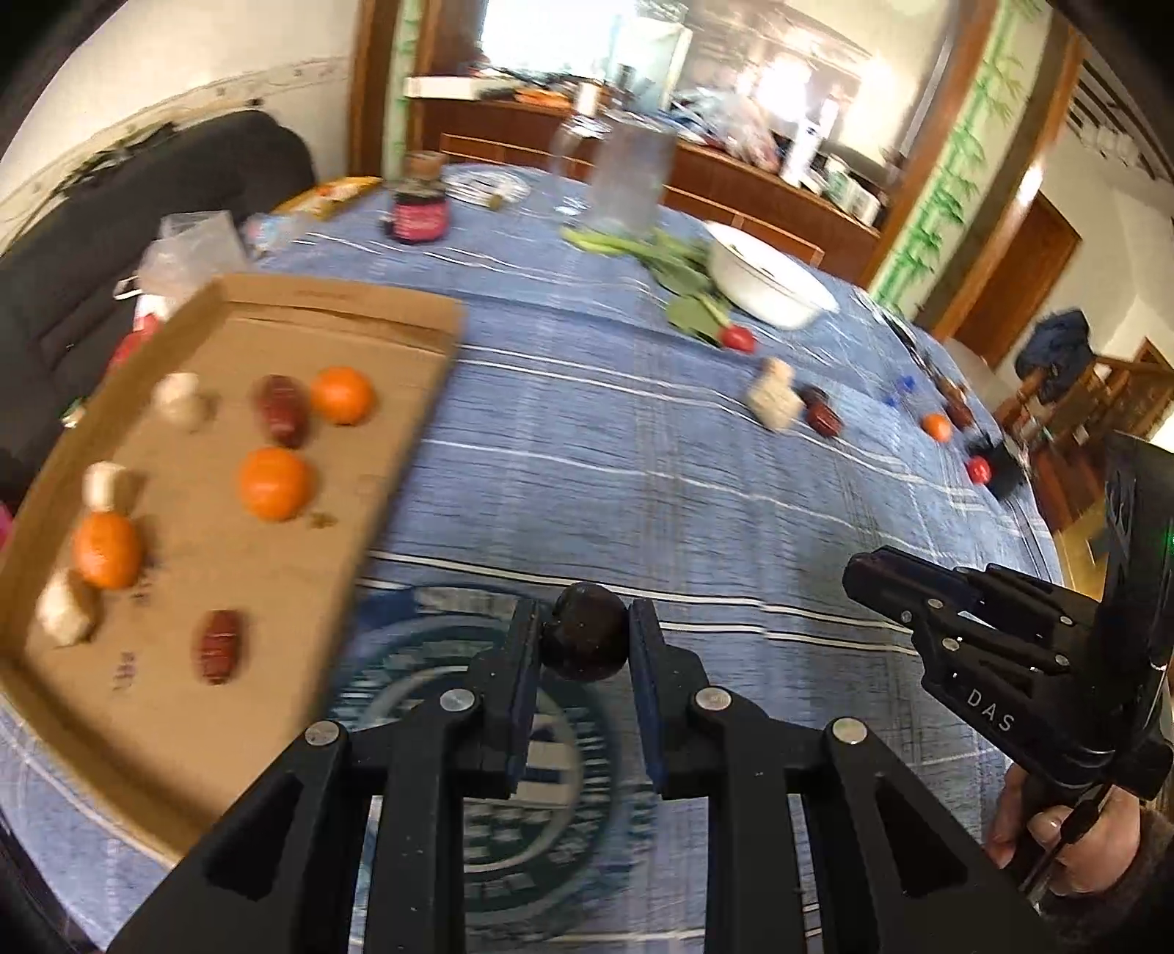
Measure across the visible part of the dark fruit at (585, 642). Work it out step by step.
Real size ≈ 2.7 cm
Edge pixels: (568, 679), (610, 591)
Size in the image = √((610 − 568)² + (679 − 591)²) = 98 px
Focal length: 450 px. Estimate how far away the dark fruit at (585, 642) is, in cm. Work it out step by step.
Distance = focal length × real size ÷ size in the image = 450 × 2.7 ÷ 98 = 12.4 cm
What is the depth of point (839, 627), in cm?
21.3
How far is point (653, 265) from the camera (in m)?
0.398
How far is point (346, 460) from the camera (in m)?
0.203
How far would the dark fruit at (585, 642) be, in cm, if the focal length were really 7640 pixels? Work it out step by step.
Distance = focal length × real size ÷ size in the image = 7640 × 2.7 ÷ 98 = 210.5 cm
